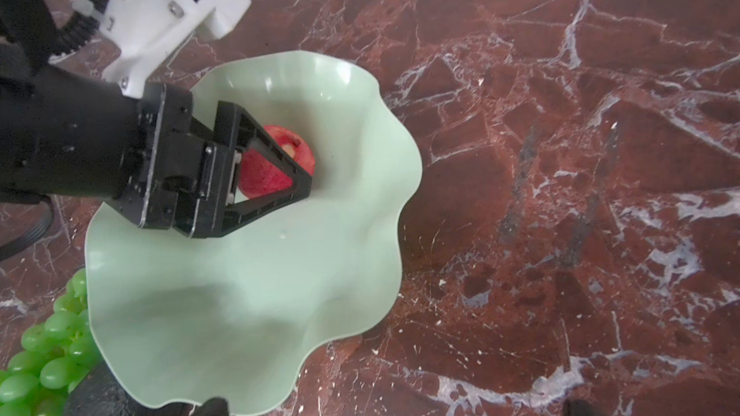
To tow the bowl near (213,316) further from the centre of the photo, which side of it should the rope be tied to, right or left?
Left

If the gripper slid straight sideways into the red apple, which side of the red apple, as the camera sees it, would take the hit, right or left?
Right

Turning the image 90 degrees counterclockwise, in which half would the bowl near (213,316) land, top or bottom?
Bottom

